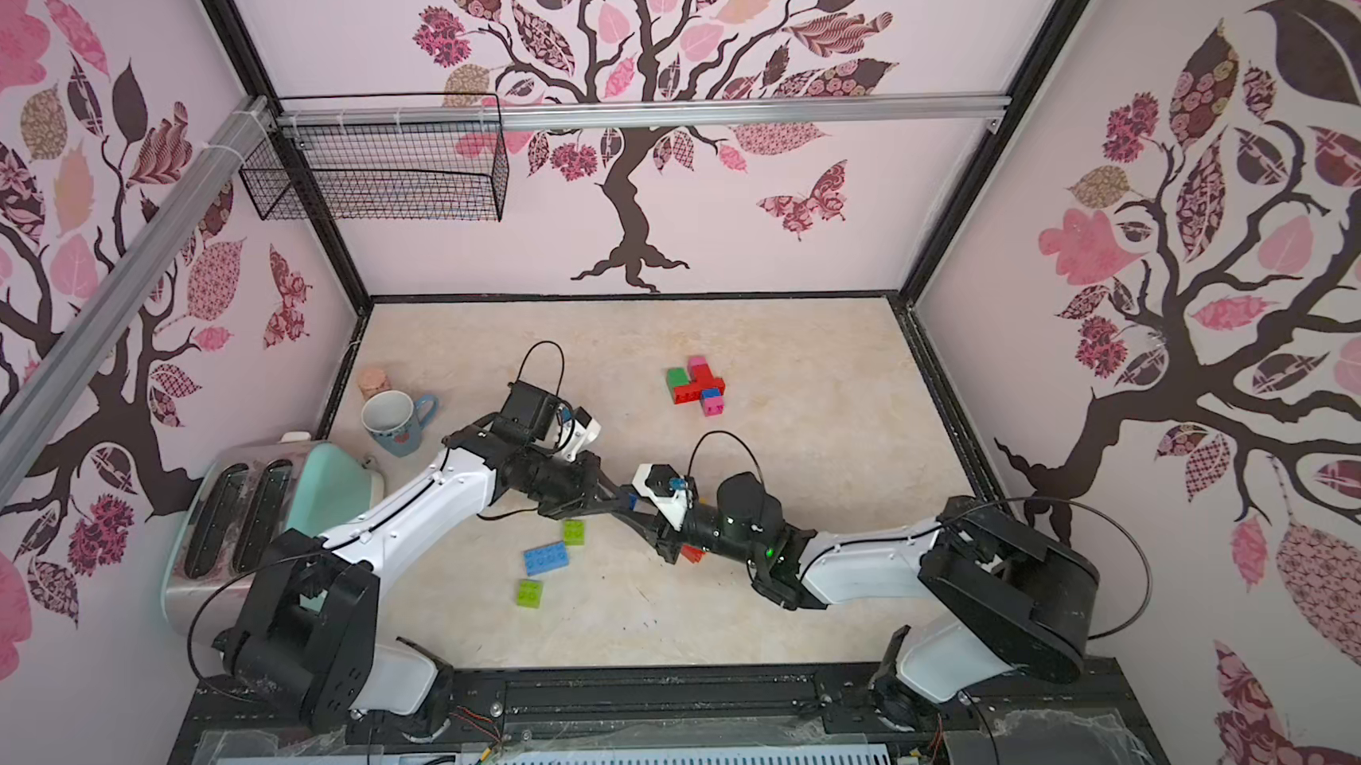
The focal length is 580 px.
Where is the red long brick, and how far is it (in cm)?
(683, 394), 106.1 cm
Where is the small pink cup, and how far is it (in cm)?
(372, 381), 95.6 cm
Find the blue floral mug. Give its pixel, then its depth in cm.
(392, 419), 97.9 cm
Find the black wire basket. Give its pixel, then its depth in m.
(359, 149), 0.940 m
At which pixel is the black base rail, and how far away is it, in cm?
(634, 712), 76.2 cm
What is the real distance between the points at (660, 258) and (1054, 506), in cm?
80.1
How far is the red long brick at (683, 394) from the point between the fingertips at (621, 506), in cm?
31.6
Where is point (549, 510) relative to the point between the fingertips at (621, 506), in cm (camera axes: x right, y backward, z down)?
-9.4, 4.5, -0.7
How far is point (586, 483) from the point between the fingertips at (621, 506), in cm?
10.7
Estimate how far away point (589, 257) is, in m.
1.201
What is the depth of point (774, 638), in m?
0.814
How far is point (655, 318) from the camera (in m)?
1.218
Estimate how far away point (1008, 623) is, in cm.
44.1
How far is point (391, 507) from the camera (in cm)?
50.8
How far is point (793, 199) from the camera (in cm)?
112.1
